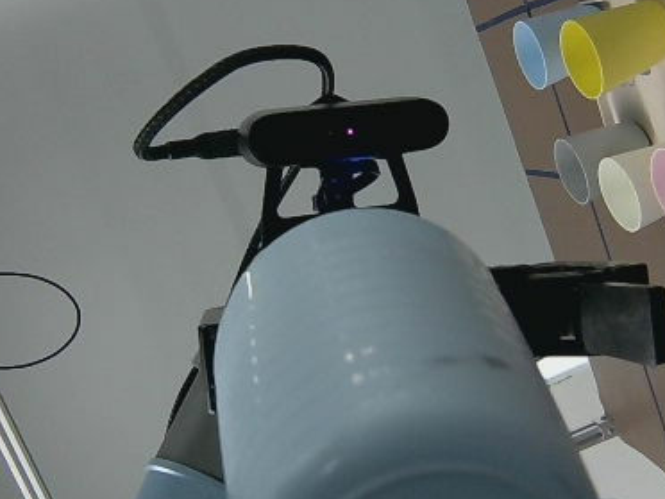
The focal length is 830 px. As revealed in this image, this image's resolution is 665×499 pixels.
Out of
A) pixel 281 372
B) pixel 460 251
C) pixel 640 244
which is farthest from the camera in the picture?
pixel 640 244

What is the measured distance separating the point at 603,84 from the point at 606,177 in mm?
101

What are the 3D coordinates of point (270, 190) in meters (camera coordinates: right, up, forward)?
(-0.027, 0.026, 0.360)

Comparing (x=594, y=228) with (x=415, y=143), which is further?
(x=594, y=228)

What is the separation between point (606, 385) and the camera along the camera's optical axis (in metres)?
1.382

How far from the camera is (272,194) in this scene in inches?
14.16

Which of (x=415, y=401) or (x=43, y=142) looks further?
(x=43, y=142)

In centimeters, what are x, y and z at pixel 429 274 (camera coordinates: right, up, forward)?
(1.9, -0.5, 16.2)

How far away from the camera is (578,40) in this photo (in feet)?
2.586

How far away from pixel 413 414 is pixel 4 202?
2.390m

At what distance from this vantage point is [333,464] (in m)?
0.122

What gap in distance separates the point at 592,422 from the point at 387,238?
147.6 cm

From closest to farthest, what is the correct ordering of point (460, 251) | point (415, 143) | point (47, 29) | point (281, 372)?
point (281, 372) < point (460, 251) < point (415, 143) < point (47, 29)

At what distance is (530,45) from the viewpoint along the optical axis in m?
0.887

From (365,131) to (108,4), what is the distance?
2.094m

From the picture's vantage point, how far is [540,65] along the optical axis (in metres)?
0.884

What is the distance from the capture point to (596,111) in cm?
99.2

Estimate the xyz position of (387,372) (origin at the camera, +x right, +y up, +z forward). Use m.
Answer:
(0.009, -0.020, 0.133)

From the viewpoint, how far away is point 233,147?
1.213 ft

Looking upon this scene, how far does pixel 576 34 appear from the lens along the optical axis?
0.786 metres

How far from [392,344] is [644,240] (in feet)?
3.069

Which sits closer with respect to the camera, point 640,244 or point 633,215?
point 633,215

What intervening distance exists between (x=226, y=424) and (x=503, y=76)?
118.2 centimetres
